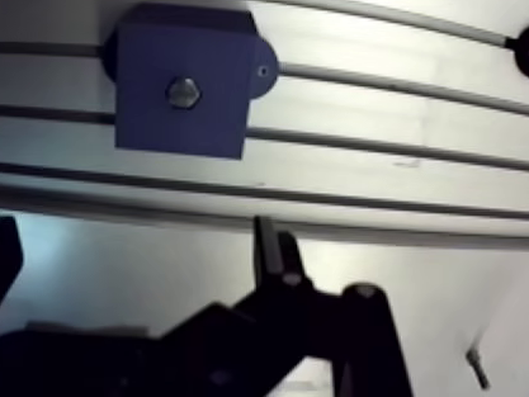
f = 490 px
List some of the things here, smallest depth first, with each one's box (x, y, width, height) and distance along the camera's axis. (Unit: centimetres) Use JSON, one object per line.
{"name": "blue block", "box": [108, 4, 170, 155], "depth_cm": 25.2}
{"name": "metal hex bolt", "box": [167, 77, 35, 32], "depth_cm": 26.1}
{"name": "dark metal screw", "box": [466, 348, 25, 43], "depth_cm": 45.5}

